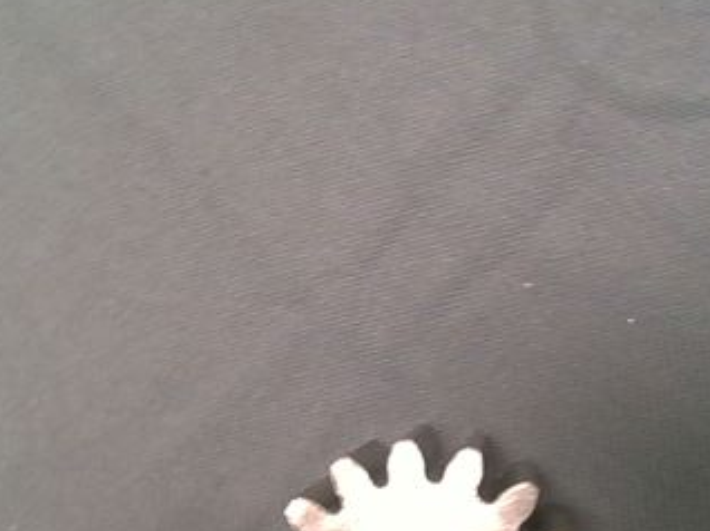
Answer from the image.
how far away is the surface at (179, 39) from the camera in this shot The surface at (179, 39) sits about 0.142 metres away.
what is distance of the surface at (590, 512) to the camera Its depth is about 0.125 metres.
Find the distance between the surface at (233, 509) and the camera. Roughly 0.136 metres from the viewpoint.
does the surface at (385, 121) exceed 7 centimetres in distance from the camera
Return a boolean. true
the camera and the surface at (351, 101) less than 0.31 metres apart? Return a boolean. true
